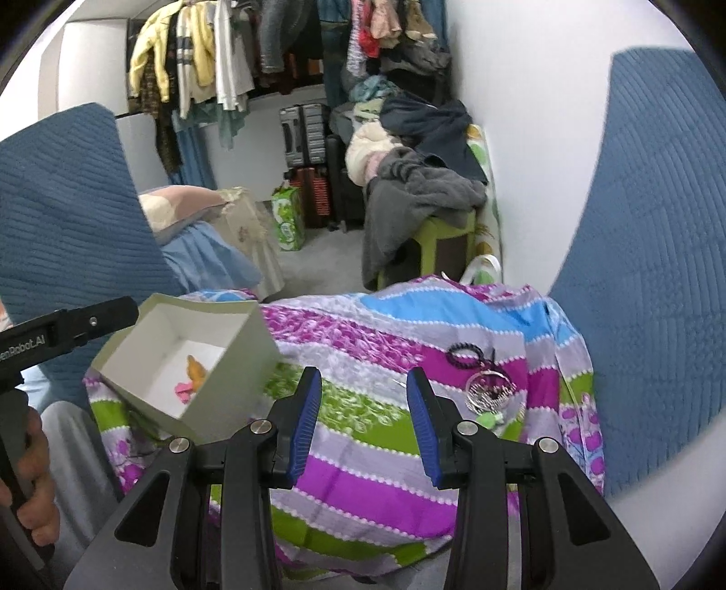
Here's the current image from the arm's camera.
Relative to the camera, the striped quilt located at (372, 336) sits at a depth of 42.3 cm.
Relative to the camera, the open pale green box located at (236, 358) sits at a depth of 28.8 cm.
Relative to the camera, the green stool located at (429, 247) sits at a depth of 76.7 cm.
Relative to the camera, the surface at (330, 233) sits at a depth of 176.9 cm.
